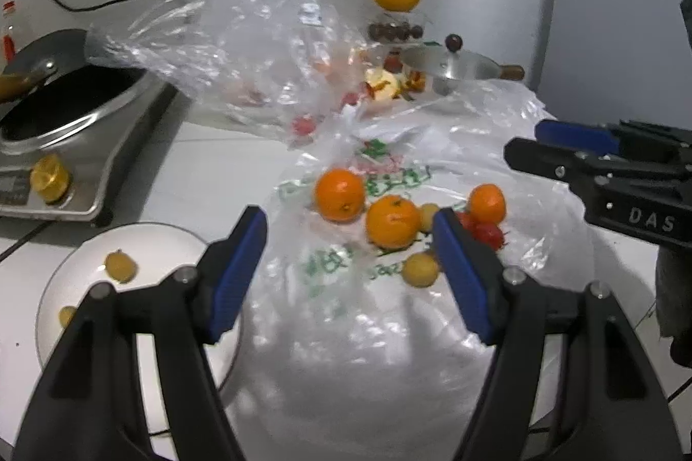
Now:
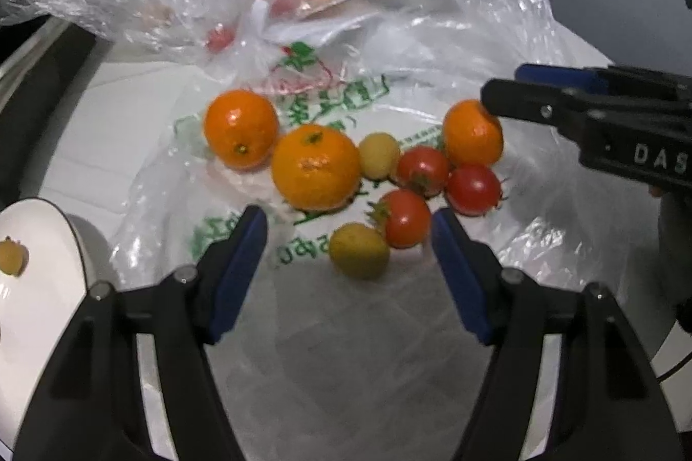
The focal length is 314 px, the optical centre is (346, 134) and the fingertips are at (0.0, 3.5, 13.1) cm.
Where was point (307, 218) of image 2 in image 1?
[384, 253]
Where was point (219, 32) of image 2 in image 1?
[306, 120]
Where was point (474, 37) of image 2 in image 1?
[491, 138]
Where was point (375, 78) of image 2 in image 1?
[421, 167]
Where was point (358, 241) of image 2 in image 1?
[422, 262]
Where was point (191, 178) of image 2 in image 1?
[299, 224]
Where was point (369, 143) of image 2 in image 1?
[424, 209]
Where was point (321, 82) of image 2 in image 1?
[388, 167]
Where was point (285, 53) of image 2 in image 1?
[364, 145]
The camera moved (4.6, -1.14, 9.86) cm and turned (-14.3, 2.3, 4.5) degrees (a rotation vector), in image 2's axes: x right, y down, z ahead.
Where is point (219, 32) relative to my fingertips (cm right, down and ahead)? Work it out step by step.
Match in image 1: (306, 120)
Lens distortion: too large to triangulate
Estimated depth ~ 26.3 cm
Right of the camera ~ -11.7 cm
Down from the camera ~ -9.4 cm
Offset = (right, down, depth) - fingertips = (-11.7, -9.4, 26.3) - (0.0, 3.5, 13.1) = (-11.7, -12.9, 13.2) cm
Between the fingers? no
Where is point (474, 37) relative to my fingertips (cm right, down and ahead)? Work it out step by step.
Match in image 1: (491, 138)
Lens distortion: too large to triangulate
Estimated depth ~ 20.9 cm
Right of the camera ~ 9.4 cm
Down from the camera ~ -7.1 cm
Offset = (right, down, depth) - fingertips = (9.4, -7.1, 20.9) - (0.0, 3.5, 13.1) = (9.4, -10.6, 7.8) cm
Between the fingers? no
